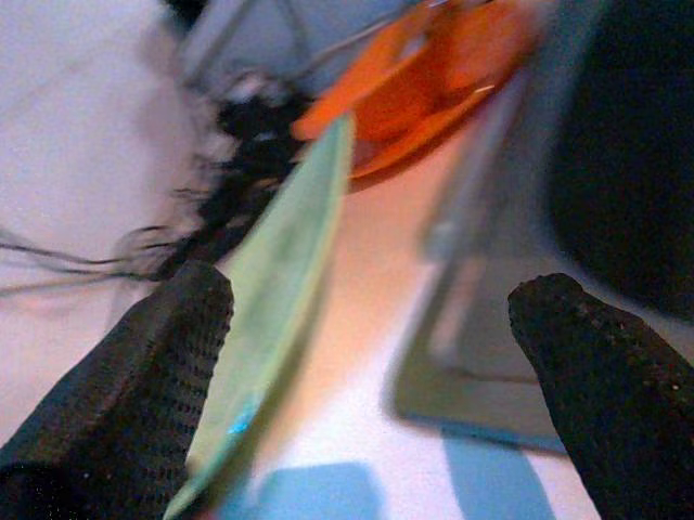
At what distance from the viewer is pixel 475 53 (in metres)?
0.364

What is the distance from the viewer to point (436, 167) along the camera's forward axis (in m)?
0.295

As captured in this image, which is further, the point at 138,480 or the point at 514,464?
the point at 514,464

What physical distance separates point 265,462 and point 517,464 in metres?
0.132

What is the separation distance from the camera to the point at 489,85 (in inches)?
12.78

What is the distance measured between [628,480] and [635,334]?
0.072 feet

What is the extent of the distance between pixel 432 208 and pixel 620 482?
20.6cm

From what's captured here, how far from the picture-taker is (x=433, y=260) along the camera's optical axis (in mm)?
223

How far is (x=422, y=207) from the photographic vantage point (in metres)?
0.271

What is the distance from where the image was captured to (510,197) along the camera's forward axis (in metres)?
0.215

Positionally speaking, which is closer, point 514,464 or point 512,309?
point 512,309

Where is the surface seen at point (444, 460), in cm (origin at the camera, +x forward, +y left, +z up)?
(14.3, -3.3, -7.0)

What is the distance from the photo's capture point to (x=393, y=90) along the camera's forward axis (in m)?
0.340

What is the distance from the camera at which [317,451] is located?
19.2 cm

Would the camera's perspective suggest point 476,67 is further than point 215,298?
Yes

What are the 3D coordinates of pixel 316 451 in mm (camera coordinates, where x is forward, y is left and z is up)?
(192, 13, -89)

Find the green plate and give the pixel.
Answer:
[287, 272]
